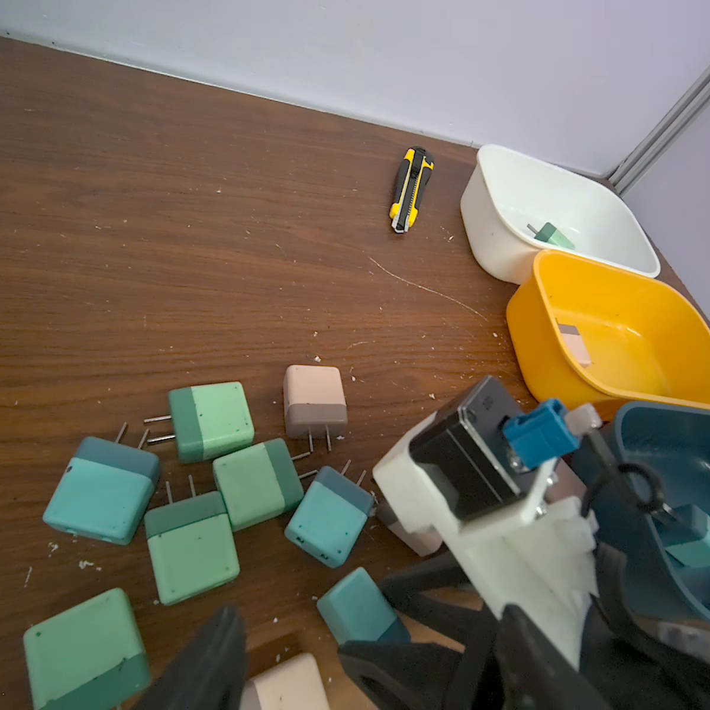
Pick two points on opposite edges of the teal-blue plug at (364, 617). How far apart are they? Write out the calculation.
Real size ≈ 3.3 cm
Edges: (335, 638), (387, 601)
Size in the image = √((387 − 335)² + (638 − 601)²) = 64 px
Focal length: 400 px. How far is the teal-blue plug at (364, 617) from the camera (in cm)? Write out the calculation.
Distance from the camera = focal length × real size ÷ size in the image = 400 × 3.3 ÷ 64 = 20.6 cm
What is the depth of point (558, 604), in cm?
13.1
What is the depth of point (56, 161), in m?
0.33
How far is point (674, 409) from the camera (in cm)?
34.7
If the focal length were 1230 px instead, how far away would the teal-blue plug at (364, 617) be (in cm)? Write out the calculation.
Distance from the camera = focal length × real size ÷ size in the image = 1230 × 3.3 ÷ 64 = 63.4 cm
